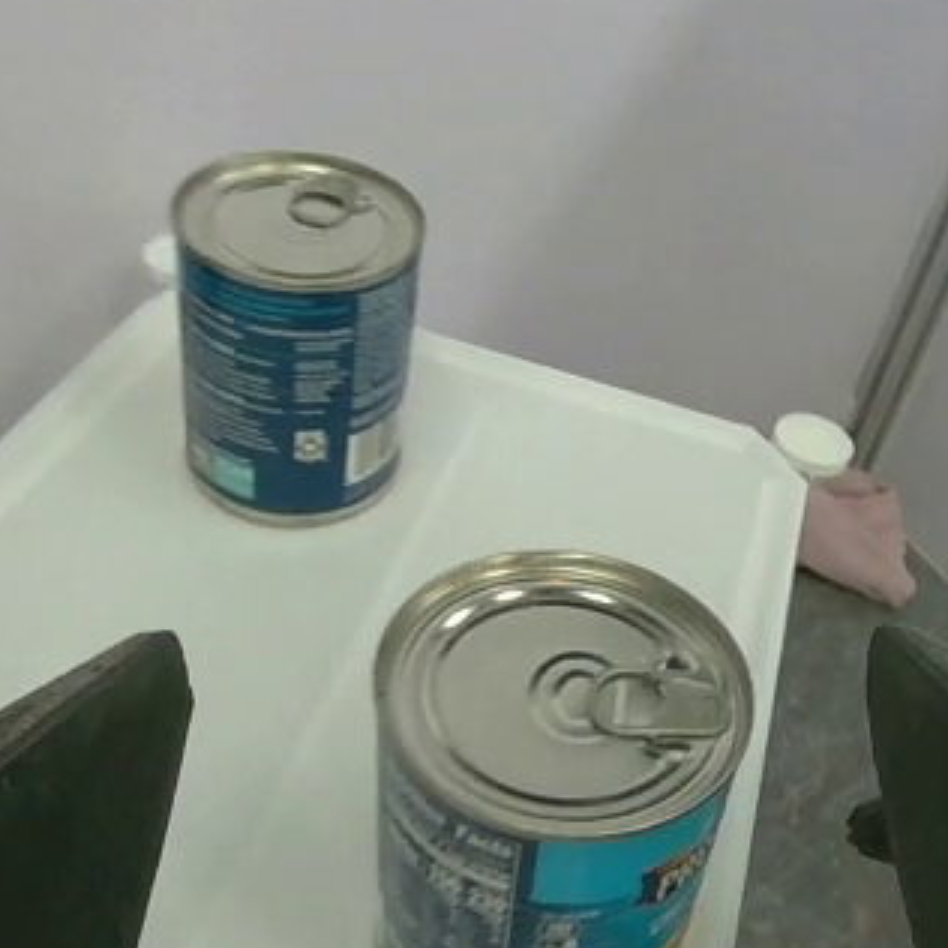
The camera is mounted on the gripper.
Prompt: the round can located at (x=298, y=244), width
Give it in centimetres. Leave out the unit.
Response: 7.6

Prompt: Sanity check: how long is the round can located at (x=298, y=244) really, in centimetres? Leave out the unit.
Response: 13.5

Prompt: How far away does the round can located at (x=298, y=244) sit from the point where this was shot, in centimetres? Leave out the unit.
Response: 39.1

